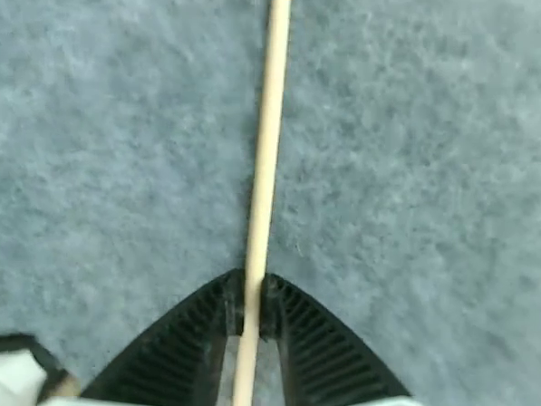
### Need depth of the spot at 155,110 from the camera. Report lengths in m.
about 0.119 m

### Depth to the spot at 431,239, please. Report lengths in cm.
about 11.1 cm

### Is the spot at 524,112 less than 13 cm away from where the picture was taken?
yes

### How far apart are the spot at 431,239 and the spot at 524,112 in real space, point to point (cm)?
about 4.0 cm

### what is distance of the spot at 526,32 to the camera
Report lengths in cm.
about 10.3 cm

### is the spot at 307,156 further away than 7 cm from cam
yes

